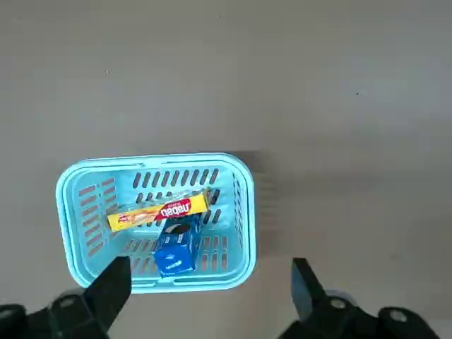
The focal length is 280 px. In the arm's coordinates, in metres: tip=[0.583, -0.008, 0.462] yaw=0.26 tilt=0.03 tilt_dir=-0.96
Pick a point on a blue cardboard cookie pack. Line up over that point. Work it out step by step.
Blue cardboard cookie pack: at (174, 253)
Where the gripper would land: (225, 164)
Gap right in the picture ≈ -0.085 m
Gap up in the picture ≈ -0.132 m
Picture right, in the arm's axes = (cos(yaw), sin(yaw)) = (cos(0.26), sin(0.26)) = (0.966, 0.257)
Picture up, in the arm's axes = (-sin(yaw), cos(yaw)) = (-0.257, 0.966)
Move = gap right × picture right + gap up × picture up = -0.085 × (0.966, 0.257) + (-0.132) × (-0.257, 0.966) = (-0.048, -0.149) m
New position = tip + move = (0.583, -0.008) + (-0.048, -0.149) = (0.535, -0.157) m
Length of the move = √((-0.048)² + (-0.149)²) = 0.157 m
Already lined up (within 0.02 m)? 0.157 ≥ 0.02, so no
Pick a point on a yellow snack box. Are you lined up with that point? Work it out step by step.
Yellow snack box: at (186, 203)
Where the gripper would land: (225, 164)
Gap right in the picture ≈ -0.075 m
Gap up in the picture ≈ -0.063 m
Picture right, in the arm's axes = (cos(yaw), sin(yaw)) = (cos(0.26), sin(0.26)) = (0.966, 0.257)
Picture up, in the arm's axes = (-sin(yaw), cos(yaw)) = (-0.257, 0.966)
Move = gap right × picture right + gap up × picture up = -0.075 × (0.966, 0.257) + (-0.063) × (-0.257, 0.966) = (-0.056, -0.080) m
New position = tip + move = (0.583, -0.008) + (-0.056, -0.080) = (0.527, -0.088) m
Length of the move = √((-0.056)² + (-0.080)²) = 0.098 m
Lined up (within 0.02 m)? 0.098 ≥ 0.02, so no
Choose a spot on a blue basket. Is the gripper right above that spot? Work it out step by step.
Blue basket: at (93, 186)
Where the gripper would land: (225, 164)
Gap right in the picture ≈ -0.250 m
Gap up in the picture ≈ -0.028 m
Picture right, in the arm's axes = (cos(yaw), sin(yaw)) = (cos(0.26), sin(0.26)) = (0.966, 0.257)
Picture up, in the arm's axes = (-sin(yaw), cos(yaw)) = (-0.257, 0.966)
Move = gap right × picture right + gap up × picture up = -0.250 × (0.966, 0.257) + (-0.028) × (-0.257, 0.966) = (-0.234, -0.091) m
New position = tip + move = (0.583, -0.008) + (-0.234, -0.091) = (0.349, -0.099) m
Length of the move = √((-0.234)² + (-0.091)²) = 0.251 m
Lined up (within 0.02 m)? 0.251 ≥ 0.02, so no
